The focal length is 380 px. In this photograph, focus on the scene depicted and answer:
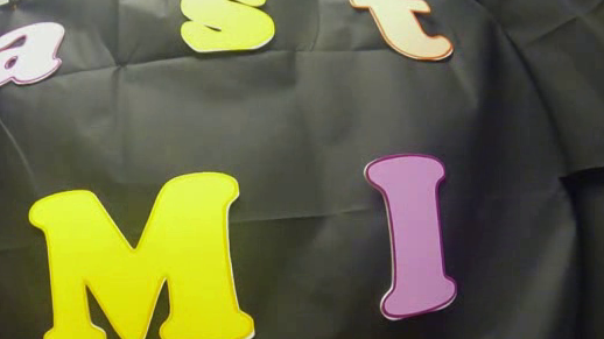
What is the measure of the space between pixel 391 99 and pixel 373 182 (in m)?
0.225

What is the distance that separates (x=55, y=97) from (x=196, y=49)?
0.310 meters

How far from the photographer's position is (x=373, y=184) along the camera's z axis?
0.684 meters

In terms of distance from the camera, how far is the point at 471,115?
802 millimetres

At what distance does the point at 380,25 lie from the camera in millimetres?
876

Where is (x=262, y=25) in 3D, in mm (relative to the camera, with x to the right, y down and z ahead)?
(-64, -387, 813)

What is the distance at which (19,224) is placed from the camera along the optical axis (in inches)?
20.80

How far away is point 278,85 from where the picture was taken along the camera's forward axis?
0.745 metres

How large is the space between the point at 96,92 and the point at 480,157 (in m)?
0.803

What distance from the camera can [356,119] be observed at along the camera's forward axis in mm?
740

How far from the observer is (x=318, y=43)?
818 mm

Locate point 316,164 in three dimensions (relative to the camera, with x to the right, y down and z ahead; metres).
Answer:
(0.027, -0.010, 0.679)

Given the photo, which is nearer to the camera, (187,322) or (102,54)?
(187,322)

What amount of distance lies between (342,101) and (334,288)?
41.0cm

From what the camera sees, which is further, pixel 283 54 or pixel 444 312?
pixel 283 54

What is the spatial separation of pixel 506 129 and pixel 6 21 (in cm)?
125.1

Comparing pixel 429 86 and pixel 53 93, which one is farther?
pixel 429 86

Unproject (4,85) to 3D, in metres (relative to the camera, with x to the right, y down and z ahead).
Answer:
(-0.612, -0.272, 0.624)

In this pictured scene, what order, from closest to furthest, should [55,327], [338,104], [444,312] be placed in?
[55,327], [444,312], [338,104]

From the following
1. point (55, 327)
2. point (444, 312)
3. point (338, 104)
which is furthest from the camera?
point (338, 104)

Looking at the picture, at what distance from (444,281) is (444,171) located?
0.793 feet

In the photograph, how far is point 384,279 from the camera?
622 mm

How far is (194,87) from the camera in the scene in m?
0.709
